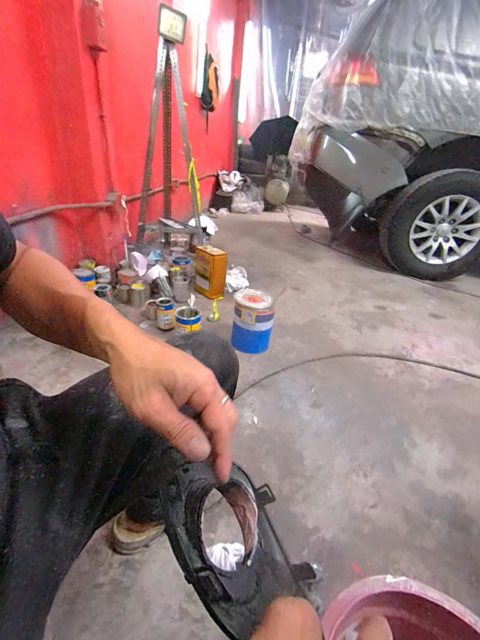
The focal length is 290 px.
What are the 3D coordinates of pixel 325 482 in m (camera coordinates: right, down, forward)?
(0.207, 0.397, 0.704)

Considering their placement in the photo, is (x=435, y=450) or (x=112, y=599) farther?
(x=435, y=450)

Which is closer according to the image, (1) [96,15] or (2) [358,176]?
(1) [96,15]

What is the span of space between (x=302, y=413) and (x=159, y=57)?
1.778 meters

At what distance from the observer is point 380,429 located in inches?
33.82

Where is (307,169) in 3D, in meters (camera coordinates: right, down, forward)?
(0.486, -1.084, 2.080)

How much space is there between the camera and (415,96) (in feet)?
5.072

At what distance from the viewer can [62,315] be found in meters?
0.295

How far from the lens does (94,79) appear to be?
1.230 m

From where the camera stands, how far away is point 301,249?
2394 mm

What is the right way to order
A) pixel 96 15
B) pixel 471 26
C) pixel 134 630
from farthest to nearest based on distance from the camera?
pixel 471 26 > pixel 96 15 > pixel 134 630

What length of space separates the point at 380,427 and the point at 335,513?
0.998 ft

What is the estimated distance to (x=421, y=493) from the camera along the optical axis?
0.695 metres

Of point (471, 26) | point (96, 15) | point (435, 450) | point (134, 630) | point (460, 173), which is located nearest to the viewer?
point (134, 630)

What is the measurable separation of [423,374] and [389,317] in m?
0.506

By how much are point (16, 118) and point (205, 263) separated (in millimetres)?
914

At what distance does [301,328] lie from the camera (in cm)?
134.7

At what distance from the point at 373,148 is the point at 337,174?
0.801 feet

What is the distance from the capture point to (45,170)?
1.188 m

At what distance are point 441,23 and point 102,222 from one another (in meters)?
1.997

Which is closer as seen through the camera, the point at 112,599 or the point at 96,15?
the point at 112,599

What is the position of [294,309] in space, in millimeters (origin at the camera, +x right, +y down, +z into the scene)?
(291, -55, 1546)

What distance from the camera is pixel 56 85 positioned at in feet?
3.822
